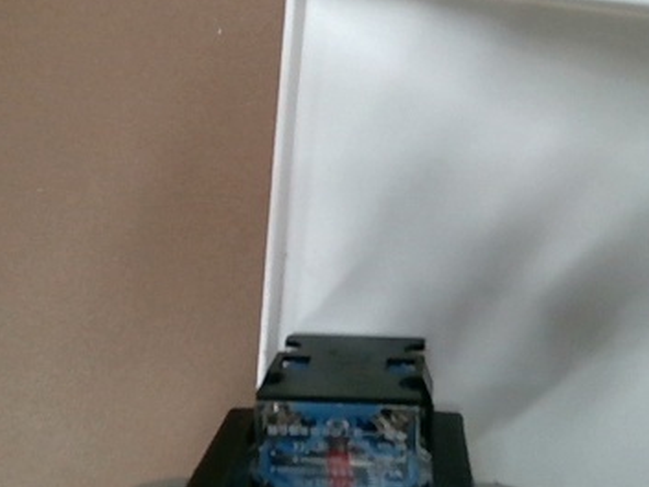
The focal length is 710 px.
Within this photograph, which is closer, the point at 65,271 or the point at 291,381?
the point at 291,381

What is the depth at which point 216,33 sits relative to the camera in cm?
22.3

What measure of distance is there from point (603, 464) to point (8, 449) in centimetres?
22.3

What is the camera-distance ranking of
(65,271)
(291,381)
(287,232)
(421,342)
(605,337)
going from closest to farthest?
(291,381) → (421,342) → (605,337) → (287,232) → (65,271)

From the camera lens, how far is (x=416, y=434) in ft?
0.447

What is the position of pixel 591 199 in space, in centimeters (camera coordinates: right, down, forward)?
(6.8, -1.1, 17.5)

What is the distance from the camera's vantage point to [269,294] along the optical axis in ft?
0.690

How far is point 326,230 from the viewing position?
20.2 cm

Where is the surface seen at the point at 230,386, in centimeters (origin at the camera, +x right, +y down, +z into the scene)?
(-3.3, 5.1, 26.5)

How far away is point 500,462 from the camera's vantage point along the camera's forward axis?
0.206 meters

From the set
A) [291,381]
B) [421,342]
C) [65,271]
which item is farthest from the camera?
[65,271]

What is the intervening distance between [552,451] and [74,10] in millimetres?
199

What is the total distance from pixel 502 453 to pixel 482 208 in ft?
0.239

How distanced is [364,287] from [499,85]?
6.9cm

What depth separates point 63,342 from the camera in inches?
10.72

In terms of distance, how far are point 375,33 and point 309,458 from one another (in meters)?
0.112

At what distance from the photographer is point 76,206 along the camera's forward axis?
0.830ft

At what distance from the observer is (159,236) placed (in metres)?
0.250

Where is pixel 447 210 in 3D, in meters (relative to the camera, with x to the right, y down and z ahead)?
(0.033, -0.009, 0.188)

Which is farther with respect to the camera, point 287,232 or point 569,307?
point 287,232

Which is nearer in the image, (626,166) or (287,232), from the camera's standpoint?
(626,166)

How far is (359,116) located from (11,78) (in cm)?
12.5

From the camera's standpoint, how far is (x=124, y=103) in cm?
23.7
